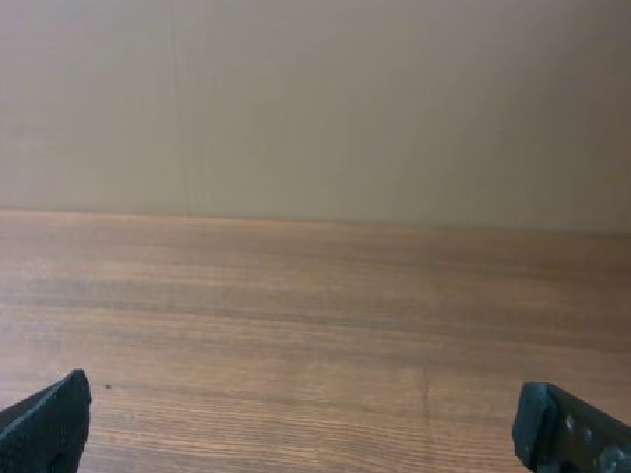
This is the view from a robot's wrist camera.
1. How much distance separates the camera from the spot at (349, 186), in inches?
24 in or so.
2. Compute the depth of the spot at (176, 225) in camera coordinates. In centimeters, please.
It's roughly 62 cm from the lens.
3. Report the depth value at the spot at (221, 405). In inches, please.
13 in or so.
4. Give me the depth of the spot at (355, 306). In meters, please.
That's 0.45 m.
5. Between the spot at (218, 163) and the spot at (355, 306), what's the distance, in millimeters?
Looks like 291 mm.
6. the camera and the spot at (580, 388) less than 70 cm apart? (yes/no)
yes
